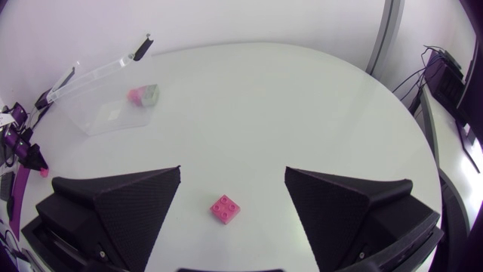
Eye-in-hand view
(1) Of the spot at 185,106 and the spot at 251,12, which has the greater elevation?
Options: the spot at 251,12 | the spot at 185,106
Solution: the spot at 251,12
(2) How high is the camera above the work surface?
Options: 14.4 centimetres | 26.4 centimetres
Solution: 26.4 centimetres
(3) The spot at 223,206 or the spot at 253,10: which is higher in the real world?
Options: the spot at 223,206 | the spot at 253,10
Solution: the spot at 253,10
